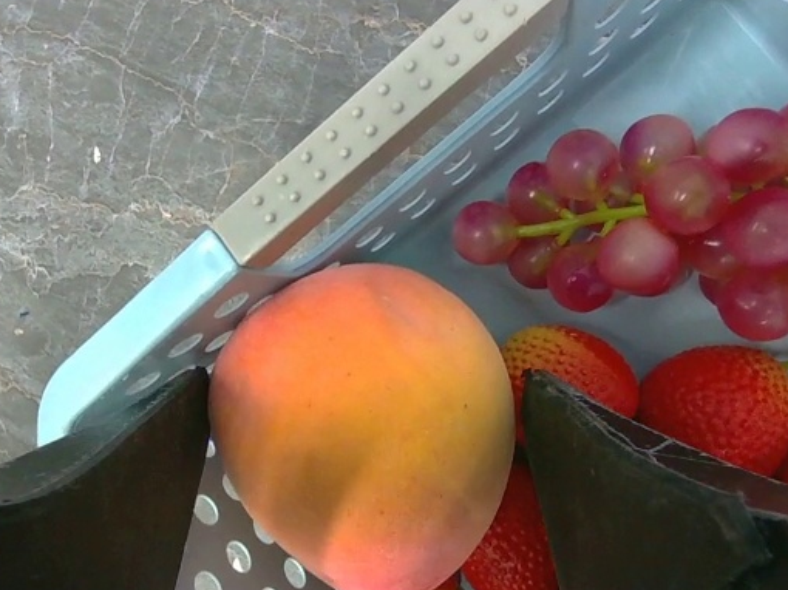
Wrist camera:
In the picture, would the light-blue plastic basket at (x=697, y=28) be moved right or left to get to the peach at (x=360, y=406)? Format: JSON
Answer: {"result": "left"}
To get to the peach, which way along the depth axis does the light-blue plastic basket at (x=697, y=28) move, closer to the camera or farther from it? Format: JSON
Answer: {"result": "closer"}
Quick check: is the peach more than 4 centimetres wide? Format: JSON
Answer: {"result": true}
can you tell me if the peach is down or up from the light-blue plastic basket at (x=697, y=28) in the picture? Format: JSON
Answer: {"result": "down"}
